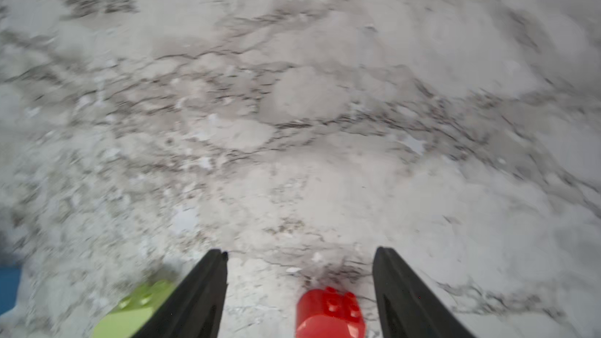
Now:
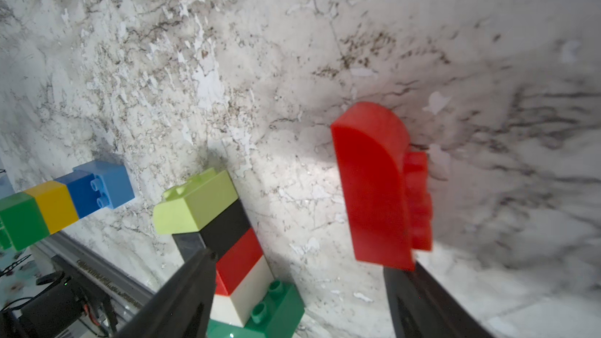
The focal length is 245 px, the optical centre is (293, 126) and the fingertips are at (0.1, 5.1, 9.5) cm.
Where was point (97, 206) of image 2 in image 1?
out of view
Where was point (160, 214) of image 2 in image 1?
[103, 326]
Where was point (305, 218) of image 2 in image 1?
[233, 322]
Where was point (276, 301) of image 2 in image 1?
out of view
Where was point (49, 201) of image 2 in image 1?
out of view
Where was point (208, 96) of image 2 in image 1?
[181, 224]
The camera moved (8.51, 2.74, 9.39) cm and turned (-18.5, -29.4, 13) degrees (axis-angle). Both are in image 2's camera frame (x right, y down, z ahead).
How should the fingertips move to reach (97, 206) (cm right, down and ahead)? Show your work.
Match in image 1: out of view, so can't triangulate
Estimated depth ≈ 22.2 cm
Right of the camera ≈ -17.8 cm
Down from the camera ≈ 6.8 cm
Offset = (right, down, depth) - fingertips = (-17.8, 6.8, 22.2) - (0.1, 5.1, 9.5) = (-17.9, 1.7, 12.7) cm
Between the fingers? no
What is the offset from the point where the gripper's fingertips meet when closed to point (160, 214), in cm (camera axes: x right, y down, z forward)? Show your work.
Match in image 1: (103, 326)
Lens distortion: small
With the camera's turn undone = (103, 326) rotated by (18.5, 29.4, -13) degrees = (297, 212)
Parallax in x = 297 - 160 = 137 px
Pixels from centre = 297 - 293 = 4 px
Depth = (focal length × move right - pixels from centre × move ahead) / parallax = (245 × 8.51 - 4 × 9.39) / 137 = (2084.95 - 37.56) / 137 = 2047.39 / 137 = 14.9 cm
Right of the camera ≈ -8.2 cm
Down from the camera ≈ 5.0 cm
Offset = (right, down, depth) - fingertips = (-8.2, 5.0, 14.9) - (0.1, 5.1, 9.5) = (-8.3, -0.1, 5.4) cm
Between the fingers? no
